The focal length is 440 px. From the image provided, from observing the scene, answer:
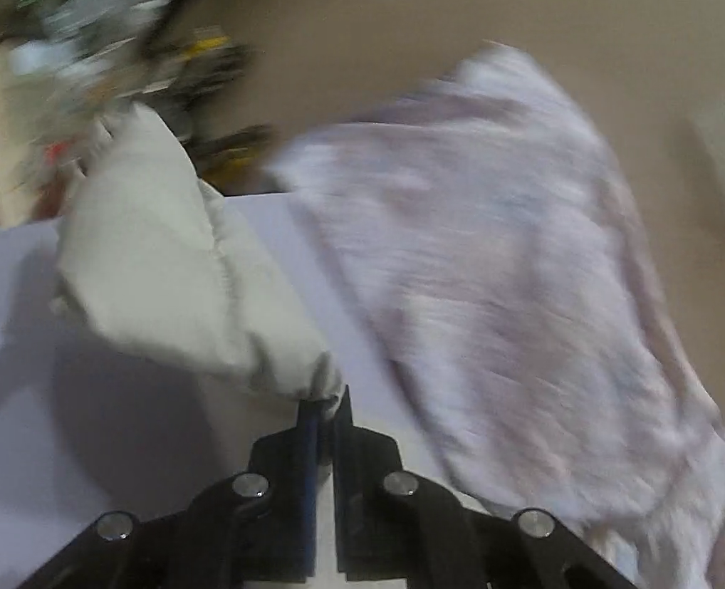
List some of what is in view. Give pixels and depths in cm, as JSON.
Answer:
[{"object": "cluttered shelf", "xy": [65, 28], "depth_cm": 47.9}]

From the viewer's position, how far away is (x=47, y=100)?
1.722ft

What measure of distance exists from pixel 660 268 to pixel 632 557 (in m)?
0.42

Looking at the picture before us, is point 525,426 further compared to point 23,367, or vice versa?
point 525,426

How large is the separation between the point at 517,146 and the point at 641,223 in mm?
238

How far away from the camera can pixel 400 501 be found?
7.1 cm

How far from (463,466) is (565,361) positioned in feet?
0.53

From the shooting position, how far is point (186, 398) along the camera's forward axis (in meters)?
0.25

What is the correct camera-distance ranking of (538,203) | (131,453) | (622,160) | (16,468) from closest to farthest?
(16,468) < (131,453) < (538,203) < (622,160)

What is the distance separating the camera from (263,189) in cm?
45.0

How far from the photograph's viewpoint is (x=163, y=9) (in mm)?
555

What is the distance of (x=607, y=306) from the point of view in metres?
0.42

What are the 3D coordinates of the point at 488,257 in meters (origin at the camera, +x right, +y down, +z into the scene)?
(0.129, -0.038, 0.435)

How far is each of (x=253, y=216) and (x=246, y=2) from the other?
59.5 cm

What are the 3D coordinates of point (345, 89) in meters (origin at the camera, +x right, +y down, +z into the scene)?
(-0.022, -0.330, 0.649)

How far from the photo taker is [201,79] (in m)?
0.69

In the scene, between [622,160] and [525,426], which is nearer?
[525,426]

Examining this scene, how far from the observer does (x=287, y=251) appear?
388 mm
